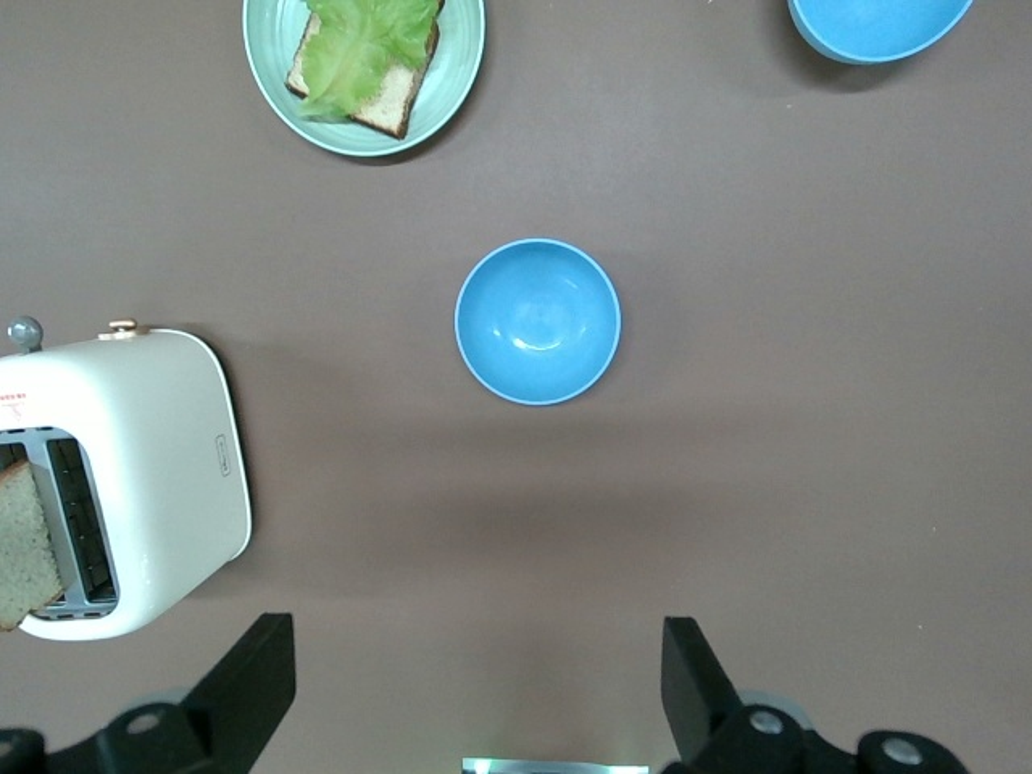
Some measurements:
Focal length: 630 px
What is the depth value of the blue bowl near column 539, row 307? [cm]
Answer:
Somewhere near 54.3 cm.
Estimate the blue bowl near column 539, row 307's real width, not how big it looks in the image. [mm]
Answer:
I'd put it at 135 mm.
